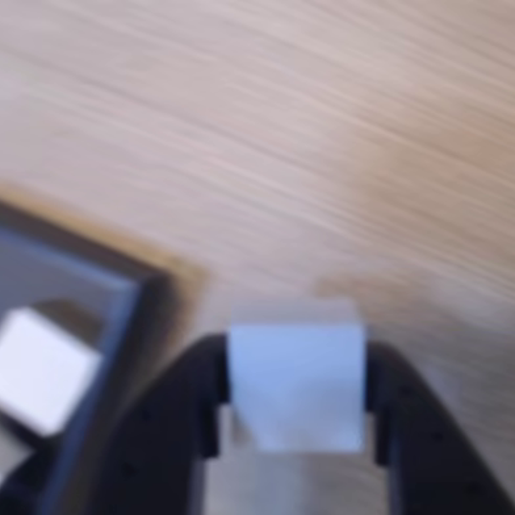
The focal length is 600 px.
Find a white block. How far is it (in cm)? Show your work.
Location: (284, 410)
Edges: (230, 376), (364, 376)
Size in the image = 364 - 230 = 134 px
Real size: about 2.7 cm
Distance = focal length * real size / size in the image = 600 * 2.7 / 134 = 12.1 cm
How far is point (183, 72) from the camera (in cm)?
15.5
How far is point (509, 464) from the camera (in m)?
0.16
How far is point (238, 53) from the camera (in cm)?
15.3
